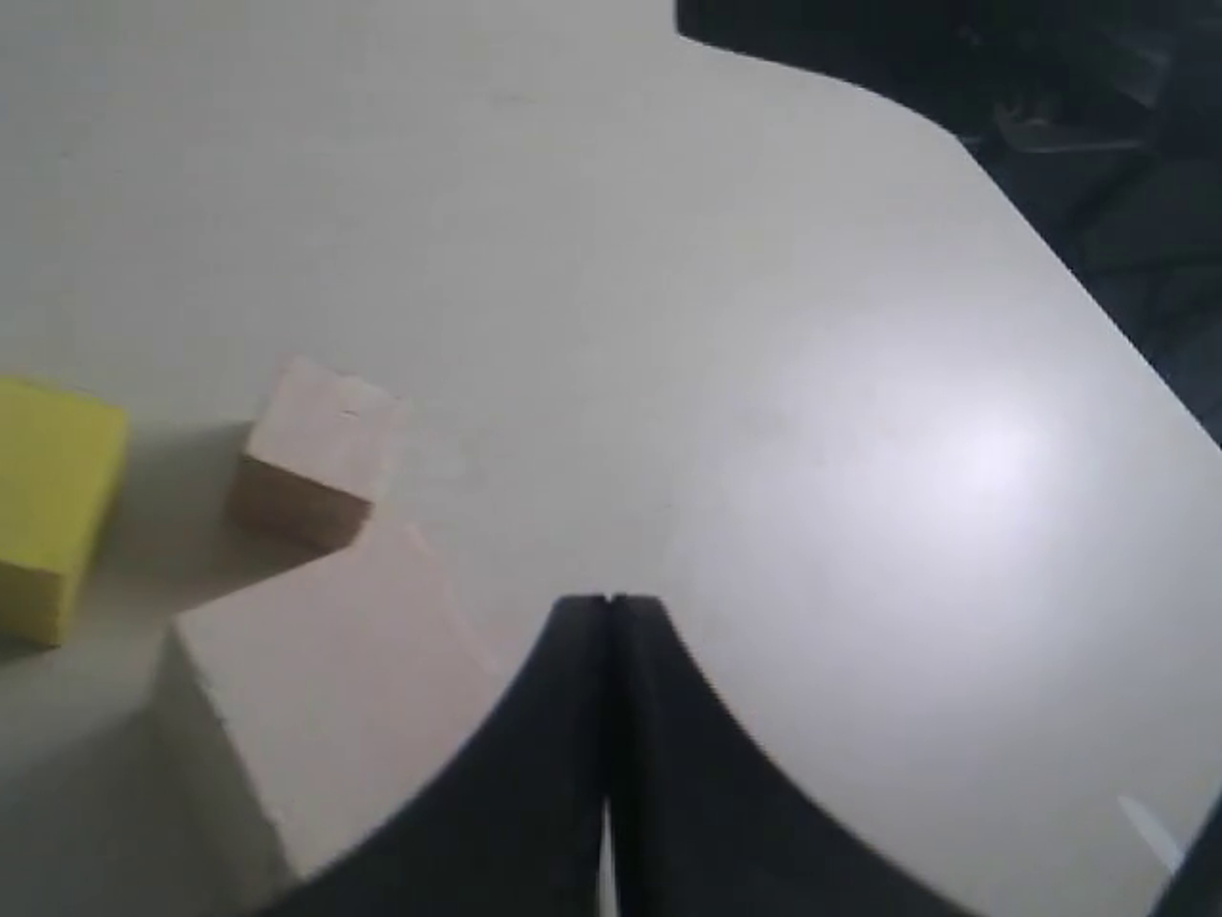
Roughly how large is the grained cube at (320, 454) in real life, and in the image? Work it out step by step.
Physical size ≈ 6.8 cm
Endpoints: (288, 537), (352, 376)
Size in the image = sqrt((352 - 288)^2 + (537 - 376)^2) = 173 px
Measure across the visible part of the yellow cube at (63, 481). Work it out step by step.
Physical size ≈ 8.4 cm
Endpoints: (63, 392), (63, 640)
Size in the image = 640 - 392 = 248 px
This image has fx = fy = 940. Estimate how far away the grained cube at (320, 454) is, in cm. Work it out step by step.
Depth = focal length * physical size / size in the image = 940 * 6.8 / 173 = 36.9 cm
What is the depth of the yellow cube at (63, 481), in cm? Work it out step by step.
Depth = focal length * physical size / size in the image = 940 * 8.4 / 248 = 31.8 cm
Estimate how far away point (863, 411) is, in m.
0.59
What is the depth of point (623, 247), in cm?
57.2
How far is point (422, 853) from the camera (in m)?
0.07
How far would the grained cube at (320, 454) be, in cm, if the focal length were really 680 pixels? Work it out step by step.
Depth = focal length * physical size / size in the image = 680 * 6.8 / 173 = 26.7 cm
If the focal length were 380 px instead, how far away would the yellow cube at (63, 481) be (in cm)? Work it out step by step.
Depth = focal length * physical size / size in the image = 380 * 8.4 / 248 = 12.9 cm
